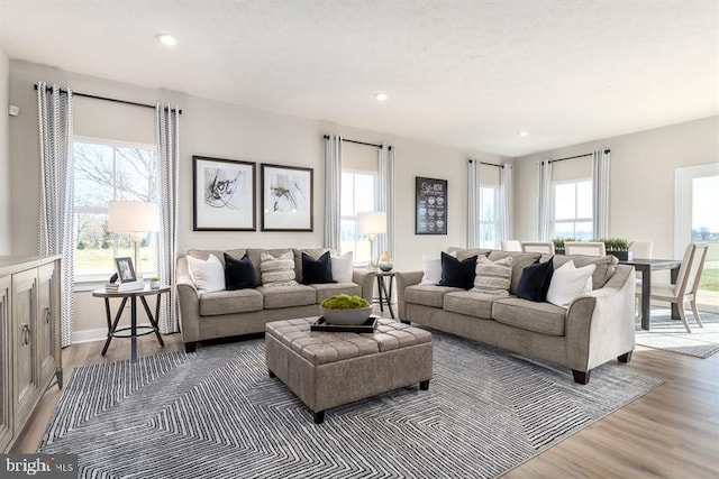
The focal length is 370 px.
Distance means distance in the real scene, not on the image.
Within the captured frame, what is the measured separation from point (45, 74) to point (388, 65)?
3.32 metres

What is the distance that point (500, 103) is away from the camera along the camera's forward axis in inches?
180

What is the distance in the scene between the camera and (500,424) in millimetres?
2131

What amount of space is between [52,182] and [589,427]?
477 centimetres

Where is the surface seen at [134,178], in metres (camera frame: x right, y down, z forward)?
(-2.50, -0.67, 4.13)

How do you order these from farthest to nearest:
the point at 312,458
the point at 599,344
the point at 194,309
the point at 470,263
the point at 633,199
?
the point at 633,199 > the point at 470,263 > the point at 194,309 > the point at 599,344 > the point at 312,458

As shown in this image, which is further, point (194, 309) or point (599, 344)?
point (194, 309)

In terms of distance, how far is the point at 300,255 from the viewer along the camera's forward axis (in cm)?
462

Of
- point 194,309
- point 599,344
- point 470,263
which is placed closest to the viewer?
point 599,344

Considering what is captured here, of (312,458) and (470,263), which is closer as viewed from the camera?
(312,458)

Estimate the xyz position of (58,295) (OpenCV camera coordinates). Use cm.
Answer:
(-209, 39, 260)

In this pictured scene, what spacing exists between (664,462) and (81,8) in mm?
4469

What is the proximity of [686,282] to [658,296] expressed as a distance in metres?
0.30

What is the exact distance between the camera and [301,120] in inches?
202

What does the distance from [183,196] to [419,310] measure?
9.84 ft

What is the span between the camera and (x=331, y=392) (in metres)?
2.13

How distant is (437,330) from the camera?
4.07 m

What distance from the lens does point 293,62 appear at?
347cm

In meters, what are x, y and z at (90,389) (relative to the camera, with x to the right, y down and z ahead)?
(-1.87, 1.05, 2.59)

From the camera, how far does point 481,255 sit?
416cm

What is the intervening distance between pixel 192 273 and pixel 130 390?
4.68 feet

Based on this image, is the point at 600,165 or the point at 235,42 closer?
the point at 235,42

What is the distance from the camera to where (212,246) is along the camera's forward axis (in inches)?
178
